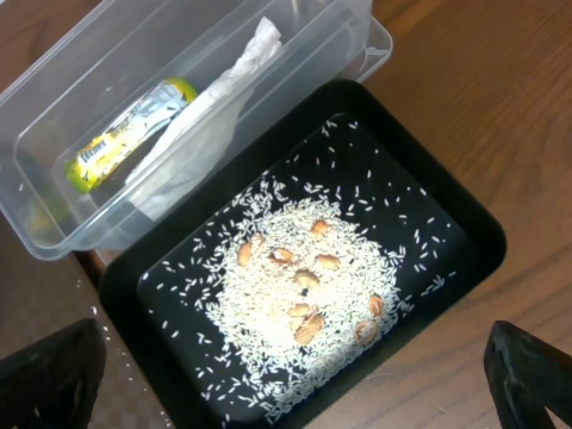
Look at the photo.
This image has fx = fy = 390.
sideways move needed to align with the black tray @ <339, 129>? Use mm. 41 millimeters right.
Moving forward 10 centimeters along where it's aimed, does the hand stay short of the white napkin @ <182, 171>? Yes.
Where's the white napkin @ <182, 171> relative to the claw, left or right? left
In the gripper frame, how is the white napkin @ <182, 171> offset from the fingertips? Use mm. It's 85 millimeters left, 25 millimeters down and 216 millimeters forward.
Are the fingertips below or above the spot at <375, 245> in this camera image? In the camera image, the fingertips are below the spot at <375, 245>.
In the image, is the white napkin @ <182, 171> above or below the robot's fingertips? The white napkin @ <182, 171> appears above the robot's fingertips in the image.
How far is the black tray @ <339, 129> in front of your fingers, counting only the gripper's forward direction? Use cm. The black tray @ <339, 129>: 26.5 centimeters.
